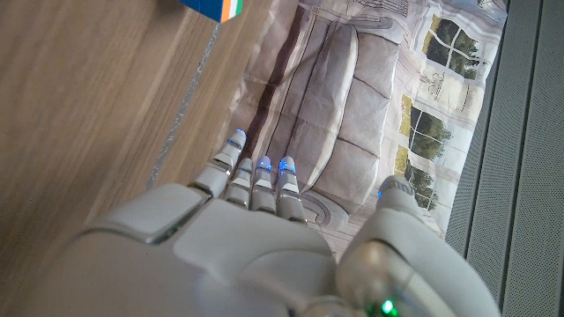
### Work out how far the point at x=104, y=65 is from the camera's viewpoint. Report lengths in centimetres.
I'd estimate 14 cm.

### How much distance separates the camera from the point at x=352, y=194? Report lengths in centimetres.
Approximately 54 cm.

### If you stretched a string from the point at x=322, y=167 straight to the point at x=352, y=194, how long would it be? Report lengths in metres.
Roughly 0.11 m in a straight line.

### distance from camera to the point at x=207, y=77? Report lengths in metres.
The point at x=207, y=77 sits about 0.33 m away.

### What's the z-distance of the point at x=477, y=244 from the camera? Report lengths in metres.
1.15 m.

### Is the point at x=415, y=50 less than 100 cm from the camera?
yes

